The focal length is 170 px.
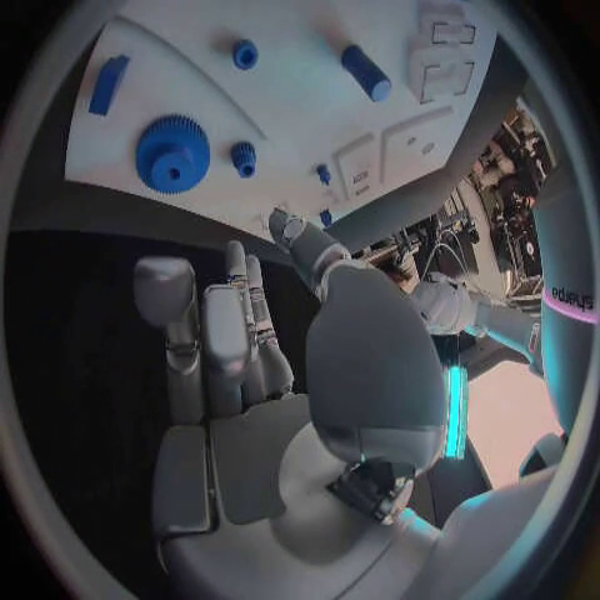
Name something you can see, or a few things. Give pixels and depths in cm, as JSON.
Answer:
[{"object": "gear", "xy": [173, 150], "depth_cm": 8.1}]

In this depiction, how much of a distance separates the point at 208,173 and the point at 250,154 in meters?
0.046

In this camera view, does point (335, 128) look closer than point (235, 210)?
Yes

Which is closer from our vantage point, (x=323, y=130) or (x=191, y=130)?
(x=191, y=130)

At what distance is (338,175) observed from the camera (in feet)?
0.675

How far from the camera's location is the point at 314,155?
164mm

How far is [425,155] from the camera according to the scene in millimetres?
184

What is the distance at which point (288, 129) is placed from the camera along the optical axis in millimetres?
124

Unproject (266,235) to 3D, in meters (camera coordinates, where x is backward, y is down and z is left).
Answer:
(-0.293, -0.093, 0.051)

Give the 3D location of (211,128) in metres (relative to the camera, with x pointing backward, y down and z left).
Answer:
(-0.096, -0.108, 0.065)

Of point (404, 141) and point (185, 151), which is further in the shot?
point (404, 141)

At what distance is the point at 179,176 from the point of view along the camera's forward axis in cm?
10.2

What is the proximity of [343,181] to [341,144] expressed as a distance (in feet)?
0.218

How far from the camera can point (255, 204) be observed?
20.7cm

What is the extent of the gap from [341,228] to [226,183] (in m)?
0.301

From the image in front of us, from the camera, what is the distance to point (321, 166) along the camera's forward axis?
18.3 cm

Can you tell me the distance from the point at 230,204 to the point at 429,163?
33.4cm

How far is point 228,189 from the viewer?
0.164 m
